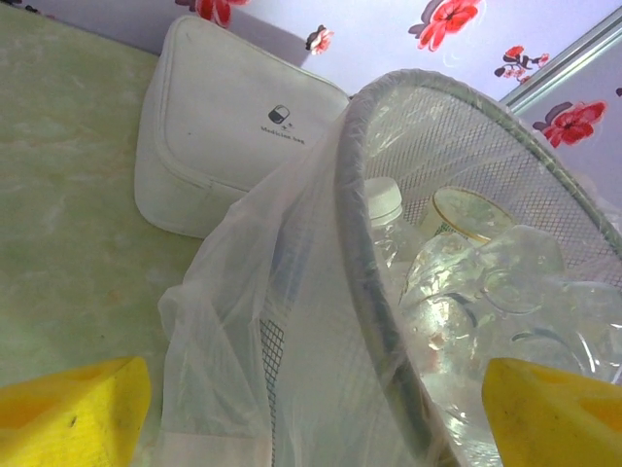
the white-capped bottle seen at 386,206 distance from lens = 21.3 centimeters
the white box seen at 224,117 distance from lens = 37.4 centimeters
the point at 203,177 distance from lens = 32.9 centimeters
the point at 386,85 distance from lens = 16.2 centimeters
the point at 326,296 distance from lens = 11.3 centimeters
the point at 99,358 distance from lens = 30.0 centimeters
